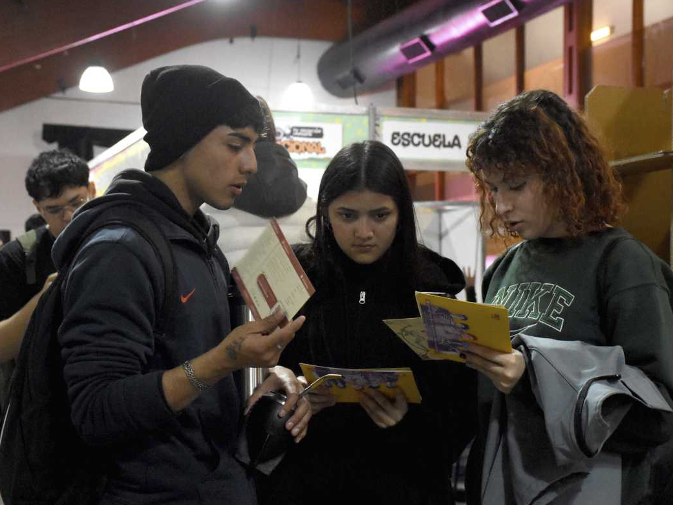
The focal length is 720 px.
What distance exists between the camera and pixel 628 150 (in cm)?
273

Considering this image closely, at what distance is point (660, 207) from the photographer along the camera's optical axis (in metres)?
2.70

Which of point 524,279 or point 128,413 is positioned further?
point 524,279

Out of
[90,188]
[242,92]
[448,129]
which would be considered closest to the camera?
[242,92]

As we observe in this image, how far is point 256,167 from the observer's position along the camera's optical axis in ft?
4.96

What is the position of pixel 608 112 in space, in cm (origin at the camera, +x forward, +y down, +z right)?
(268, -53, 102)

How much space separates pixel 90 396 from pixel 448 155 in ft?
16.0

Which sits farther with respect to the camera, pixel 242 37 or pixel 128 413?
pixel 242 37

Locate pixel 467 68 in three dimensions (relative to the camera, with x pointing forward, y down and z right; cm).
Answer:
(1010, -259, 184)

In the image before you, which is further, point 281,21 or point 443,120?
point 281,21

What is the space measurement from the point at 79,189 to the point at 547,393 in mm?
2187

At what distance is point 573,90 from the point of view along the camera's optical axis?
25.3 ft

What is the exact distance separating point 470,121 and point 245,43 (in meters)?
5.94

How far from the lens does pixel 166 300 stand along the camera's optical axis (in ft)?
4.41

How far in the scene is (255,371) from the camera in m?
2.26

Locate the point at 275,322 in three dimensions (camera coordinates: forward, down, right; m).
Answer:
(1.29, 0.13, -0.11)

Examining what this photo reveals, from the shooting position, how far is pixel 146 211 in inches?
55.4

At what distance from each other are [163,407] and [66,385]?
0.73 feet

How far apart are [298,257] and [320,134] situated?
327 cm

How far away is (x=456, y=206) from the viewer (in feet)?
19.0

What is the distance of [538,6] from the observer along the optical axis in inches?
262

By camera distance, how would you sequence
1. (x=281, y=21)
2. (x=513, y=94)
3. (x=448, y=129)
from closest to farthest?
(x=448, y=129), (x=513, y=94), (x=281, y=21)

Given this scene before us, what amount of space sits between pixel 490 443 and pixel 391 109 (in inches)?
165
